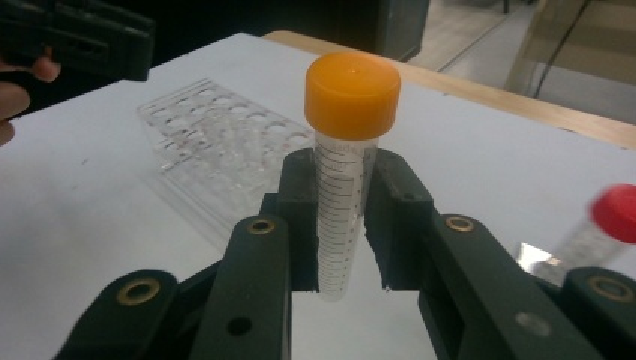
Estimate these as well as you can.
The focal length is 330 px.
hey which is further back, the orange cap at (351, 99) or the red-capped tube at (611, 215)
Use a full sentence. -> Out of the orange cap at (351, 99) and the red-capped tube at (611, 215), the one further from the camera is the red-capped tube.
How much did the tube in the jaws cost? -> Can't tell from the photo.
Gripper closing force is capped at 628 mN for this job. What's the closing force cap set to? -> The closing force cap is 628 mN.
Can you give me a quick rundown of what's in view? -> A dark gripper is holding a clear graduated tube with an orange cap over a white table. Behind it is a clear plastic rack with round holes, and a blurry red-capped tube is off to the right. Part of a hand with a black device shows at the upper left.
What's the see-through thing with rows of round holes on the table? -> It looks like a clear plastic tube rack.
